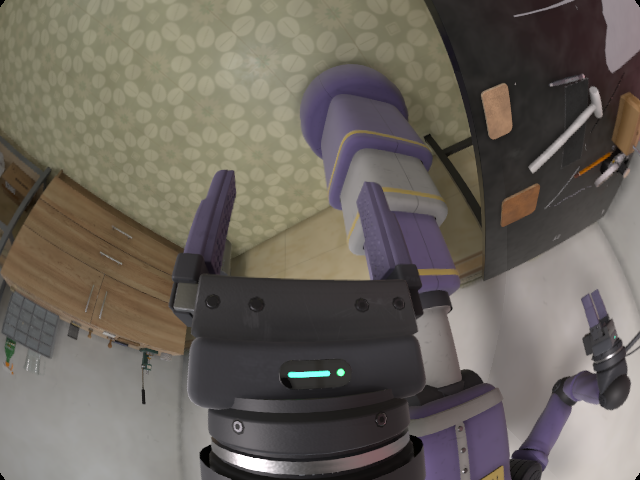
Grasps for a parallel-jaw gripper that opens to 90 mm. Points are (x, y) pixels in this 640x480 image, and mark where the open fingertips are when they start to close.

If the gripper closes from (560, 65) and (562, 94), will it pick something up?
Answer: Yes

